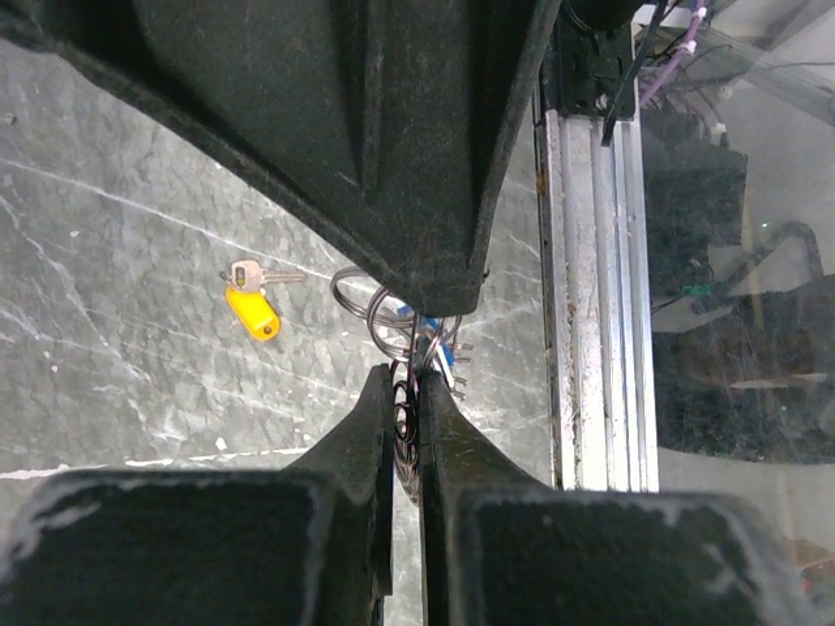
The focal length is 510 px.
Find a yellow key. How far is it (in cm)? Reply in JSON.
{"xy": [253, 309], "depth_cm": 37.1}
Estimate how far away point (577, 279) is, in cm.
43.0
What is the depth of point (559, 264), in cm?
42.8
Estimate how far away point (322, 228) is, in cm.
8.8
